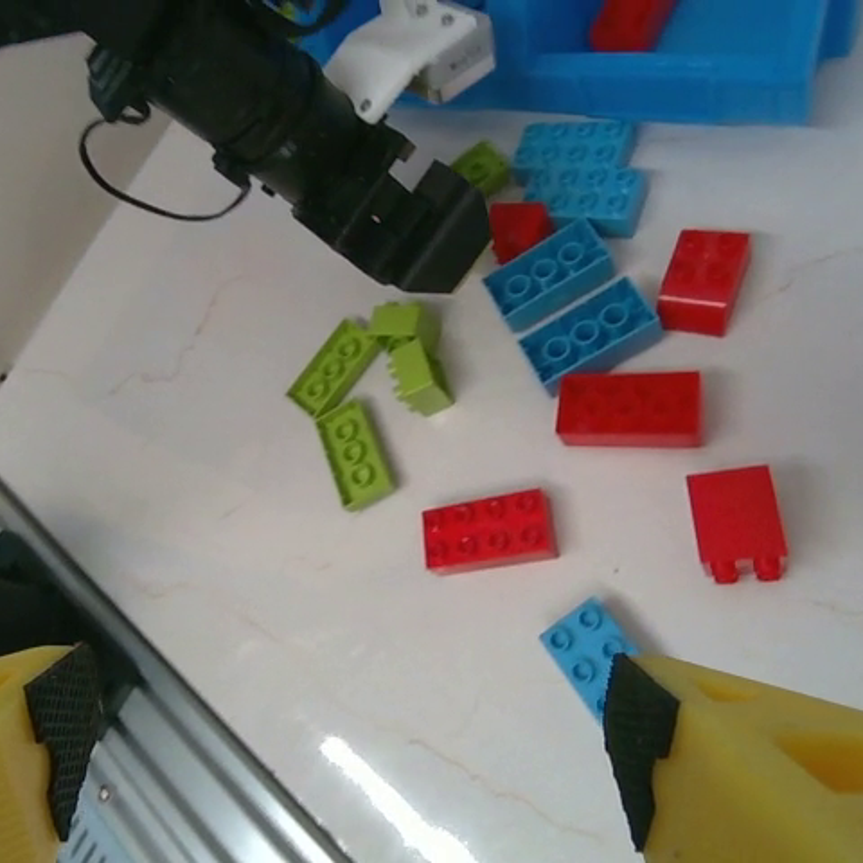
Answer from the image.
is the blue brick at 567,265 thinner than 8 cm across
=> yes
Which sits closer to the camera, the red lego at 738,525 or the blue brick at 567,265, in this frame?
=> Looks like the red lego.
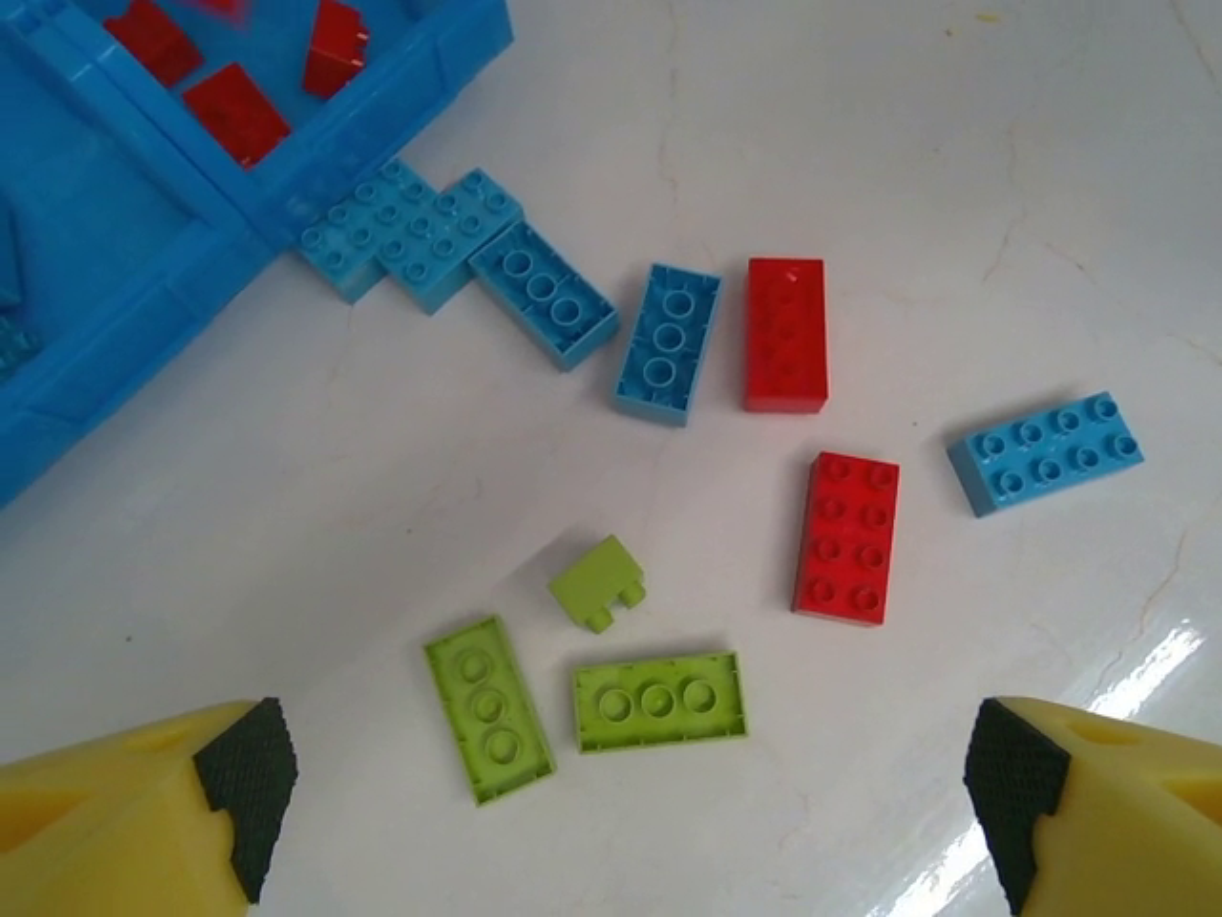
is the lime green lego at 485,698 thinner than 1.8 cm across
=> no
Which sits closer to the camera, the lime green lego at 485,698 or the small red lego at 340,37, in this frame?
=> Looks like the lime green lego.
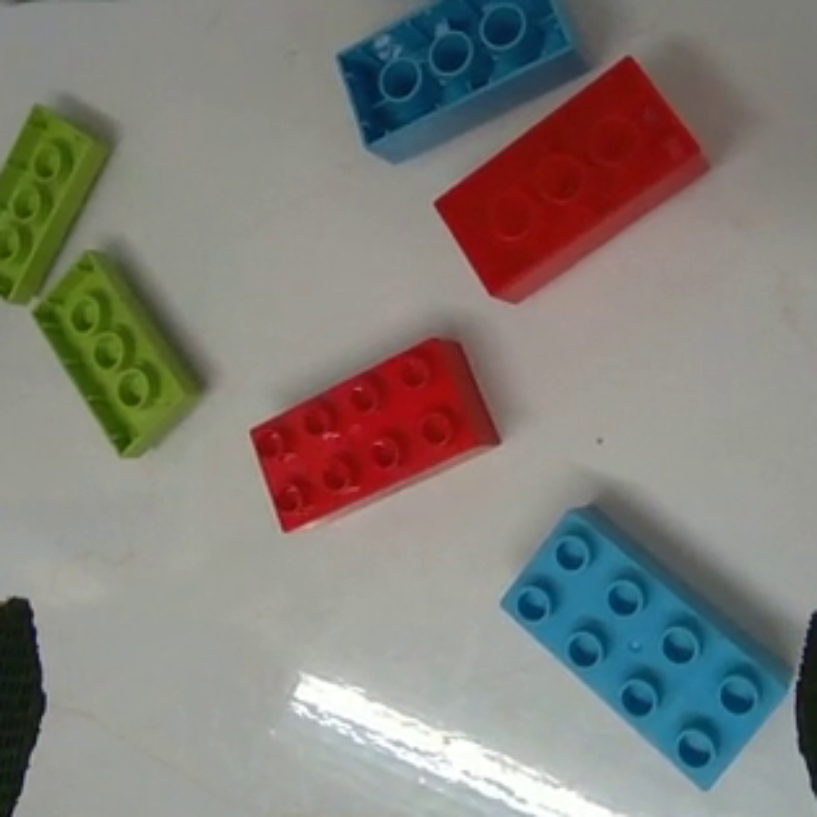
is the blue lego at 667,662 thinner than 7 cm across
=> yes
Which sits closer to the camera, the red lego at 401,420 or the green brick at 55,162, in this frame?
=> Looks like the red lego.
